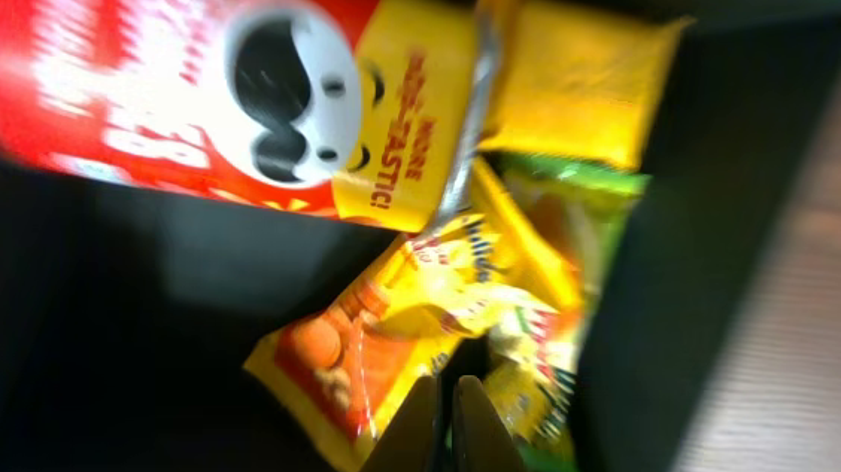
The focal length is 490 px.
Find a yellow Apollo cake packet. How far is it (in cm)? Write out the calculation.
Location: (340, 364)
Opposite edges: (300, 423), (533, 230)
Apparent size = sqrt((533 - 300)^2 + (423 - 230)^2) = 303 px
Physical size ≈ 10.5 cm
Distance = focal length * physical size / apparent size = 490 * 10.5 / 303 = 17.0 cm
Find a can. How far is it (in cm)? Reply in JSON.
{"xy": [267, 85], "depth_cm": 9.9}
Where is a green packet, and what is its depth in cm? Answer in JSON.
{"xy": [576, 197], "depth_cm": 17.9}
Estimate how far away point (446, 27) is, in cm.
10.7
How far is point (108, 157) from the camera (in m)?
0.101
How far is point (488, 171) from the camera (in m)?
0.165
